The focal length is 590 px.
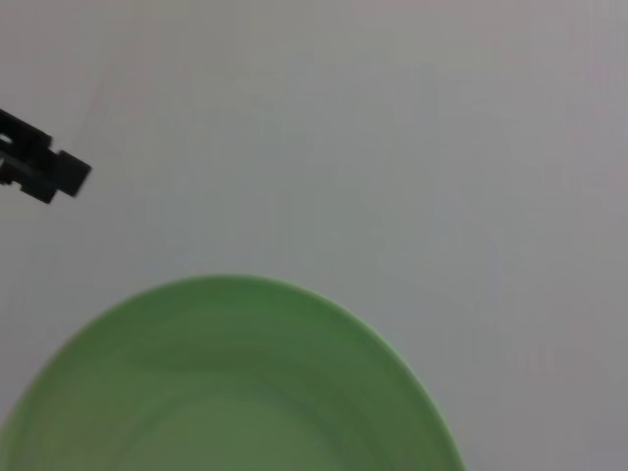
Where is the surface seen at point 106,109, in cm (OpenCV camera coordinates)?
(-21.6, -12.8, 60.3)

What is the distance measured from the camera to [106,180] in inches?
22.79

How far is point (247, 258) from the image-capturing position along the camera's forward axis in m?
0.53

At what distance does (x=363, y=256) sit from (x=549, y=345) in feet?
0.53

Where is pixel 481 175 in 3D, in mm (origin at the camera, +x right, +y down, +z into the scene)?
(131, -50, 486)

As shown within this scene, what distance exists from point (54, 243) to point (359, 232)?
0.29 m

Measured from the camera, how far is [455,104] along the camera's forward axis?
1.643 ft

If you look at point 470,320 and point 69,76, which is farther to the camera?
point 69,76

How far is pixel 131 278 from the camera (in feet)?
1.77

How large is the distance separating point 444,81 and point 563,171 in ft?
0.40

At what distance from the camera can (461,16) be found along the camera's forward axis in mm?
510

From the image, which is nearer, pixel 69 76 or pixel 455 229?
pixel 455 229

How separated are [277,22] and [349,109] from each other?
11.7 centimetres

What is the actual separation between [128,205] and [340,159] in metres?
0.21

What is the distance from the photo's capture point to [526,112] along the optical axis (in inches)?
18.94

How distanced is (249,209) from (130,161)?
5.30 inches

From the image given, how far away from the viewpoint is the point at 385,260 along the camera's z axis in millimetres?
502

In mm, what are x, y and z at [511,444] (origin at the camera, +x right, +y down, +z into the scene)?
(143, 155, 448)

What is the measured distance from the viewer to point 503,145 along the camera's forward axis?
19.01 inches

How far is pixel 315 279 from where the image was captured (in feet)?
1.68

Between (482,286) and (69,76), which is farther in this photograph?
(69,76)
